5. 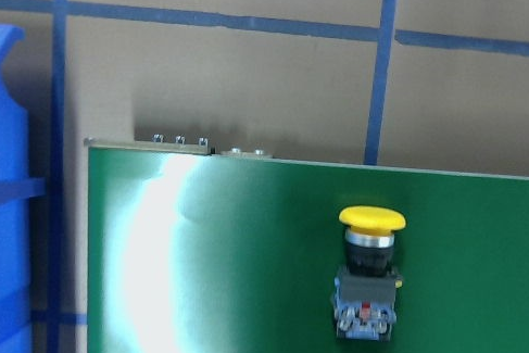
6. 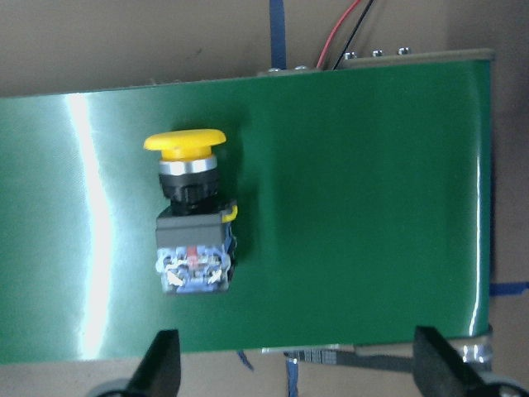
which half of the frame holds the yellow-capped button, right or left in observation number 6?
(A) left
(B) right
A
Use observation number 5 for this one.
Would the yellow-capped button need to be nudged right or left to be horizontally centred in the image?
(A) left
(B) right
A
